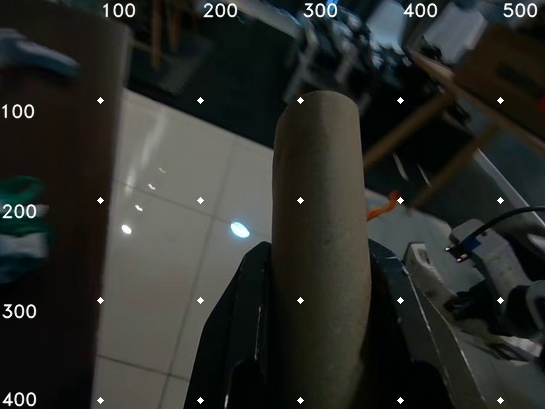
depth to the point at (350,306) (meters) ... 0.07
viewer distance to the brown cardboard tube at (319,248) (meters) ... 0.08
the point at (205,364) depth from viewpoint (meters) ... 0.07
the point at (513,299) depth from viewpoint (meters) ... 0.34
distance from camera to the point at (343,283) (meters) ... 0.07
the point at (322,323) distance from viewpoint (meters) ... 0.07
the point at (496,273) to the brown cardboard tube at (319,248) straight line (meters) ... 0.35
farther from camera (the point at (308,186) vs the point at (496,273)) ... point at (496,273)
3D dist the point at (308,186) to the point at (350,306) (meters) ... 0.03
